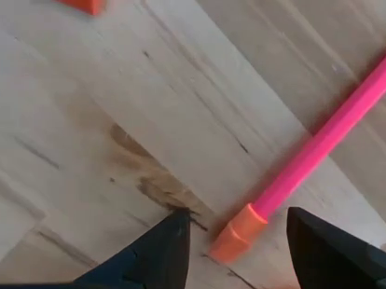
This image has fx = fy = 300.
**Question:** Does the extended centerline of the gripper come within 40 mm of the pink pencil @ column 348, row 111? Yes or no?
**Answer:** No.

